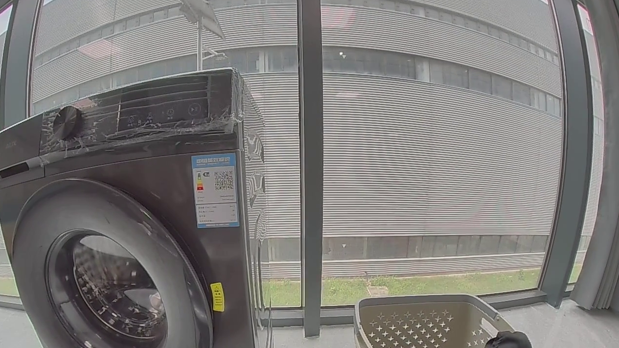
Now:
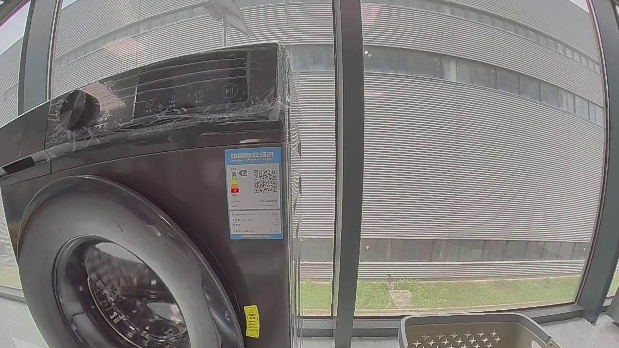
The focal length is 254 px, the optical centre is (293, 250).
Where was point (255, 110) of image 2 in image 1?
[214, 125]
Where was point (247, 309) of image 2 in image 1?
[213, 286]
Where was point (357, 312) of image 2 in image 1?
[325, 302]
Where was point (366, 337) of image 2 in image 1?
[334, 325]
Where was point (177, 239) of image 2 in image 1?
[154, 228]
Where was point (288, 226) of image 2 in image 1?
[244, 216]
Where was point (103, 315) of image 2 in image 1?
[87, 303]
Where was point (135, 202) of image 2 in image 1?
[120, 200]
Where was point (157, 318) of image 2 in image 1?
[135, 306]
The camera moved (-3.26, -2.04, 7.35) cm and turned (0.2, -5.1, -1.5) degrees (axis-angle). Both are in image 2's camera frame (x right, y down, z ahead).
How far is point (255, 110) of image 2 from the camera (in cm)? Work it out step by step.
Same point in image 1: (214, 125)
Lens distortion: too large to triangulate
Depth by eye ≈ 25.0 cm
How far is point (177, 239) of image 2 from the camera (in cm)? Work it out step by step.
Same point in image 1: (154, 228)
Lens distortion: too large to triangulate
Depth by eye ≈ 26.9 cm
